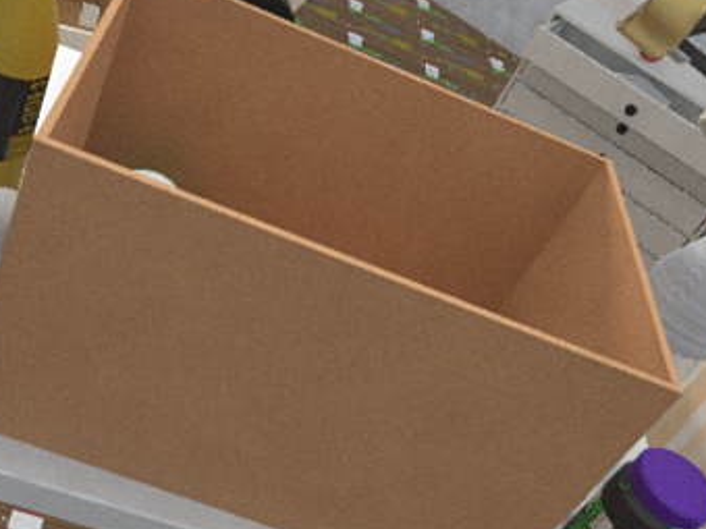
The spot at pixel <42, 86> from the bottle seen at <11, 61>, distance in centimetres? 3.6
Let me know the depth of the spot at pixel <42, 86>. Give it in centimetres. 75.7
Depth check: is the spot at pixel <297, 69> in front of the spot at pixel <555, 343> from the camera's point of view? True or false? false
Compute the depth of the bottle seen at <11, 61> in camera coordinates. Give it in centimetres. 72.5
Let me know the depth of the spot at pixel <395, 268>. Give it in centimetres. 86.0
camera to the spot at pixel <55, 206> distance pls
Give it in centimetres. 53.1
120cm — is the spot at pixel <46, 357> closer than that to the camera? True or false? true
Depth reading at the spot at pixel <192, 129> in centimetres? 79.1
